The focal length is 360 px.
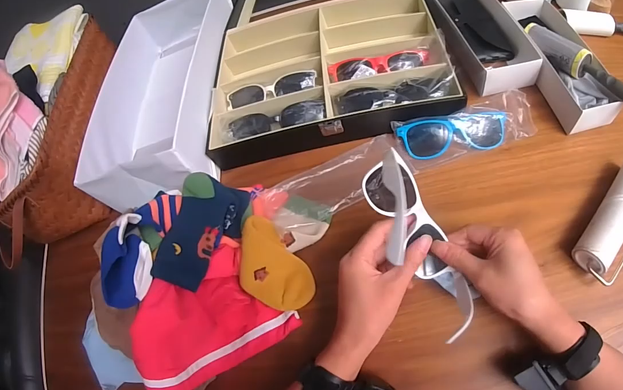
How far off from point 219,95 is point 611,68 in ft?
2.13

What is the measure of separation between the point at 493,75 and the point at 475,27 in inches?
4.98

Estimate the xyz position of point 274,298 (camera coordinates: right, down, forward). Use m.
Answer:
(-0.043, 0.114, 0.384)

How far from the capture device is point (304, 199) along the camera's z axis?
41.6 cm

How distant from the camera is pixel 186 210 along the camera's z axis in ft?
1.27

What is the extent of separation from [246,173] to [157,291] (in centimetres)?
20.3

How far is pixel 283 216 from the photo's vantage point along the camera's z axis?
1.323ft

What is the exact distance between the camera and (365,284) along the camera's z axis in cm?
31.1

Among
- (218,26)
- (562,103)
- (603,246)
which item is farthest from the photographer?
(218,26)

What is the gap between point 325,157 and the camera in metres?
0.45

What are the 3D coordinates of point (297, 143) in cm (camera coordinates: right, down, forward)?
(-2.8, -9.7, 66.8)

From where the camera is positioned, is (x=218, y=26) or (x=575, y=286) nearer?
(x=575, y=286)

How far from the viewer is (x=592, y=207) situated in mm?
329

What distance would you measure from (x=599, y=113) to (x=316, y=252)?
0.40 m

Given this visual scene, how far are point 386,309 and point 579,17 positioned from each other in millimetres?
554

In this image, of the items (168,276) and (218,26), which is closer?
(168,276)

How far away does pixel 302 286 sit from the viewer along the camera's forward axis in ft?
1.28

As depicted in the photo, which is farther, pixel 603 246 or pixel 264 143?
pixel 264 143

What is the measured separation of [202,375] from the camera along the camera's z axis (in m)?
0.36

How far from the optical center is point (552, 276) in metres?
0.32

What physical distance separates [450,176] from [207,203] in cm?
28.5

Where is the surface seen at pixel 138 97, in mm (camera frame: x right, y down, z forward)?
(-346, -190, 620)

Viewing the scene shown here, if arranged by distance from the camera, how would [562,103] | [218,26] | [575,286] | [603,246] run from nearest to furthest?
[603,246], [575,286], [562,103], [218,26]
